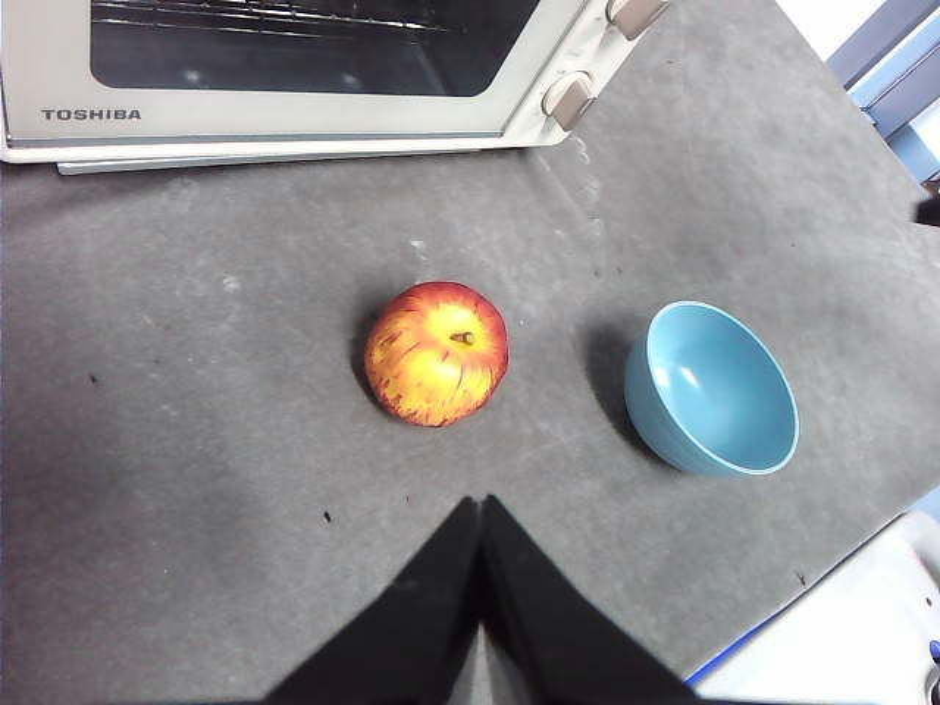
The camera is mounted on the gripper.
The apple at (x=436, y=354) lies at a distance from the bowl at (x=713, y=388) of about 241 millimeters.
The span of the bowl from edge to edge is 114 millimeters.
A grasp on the apple requires a jaw opening of about 70 millimeters.
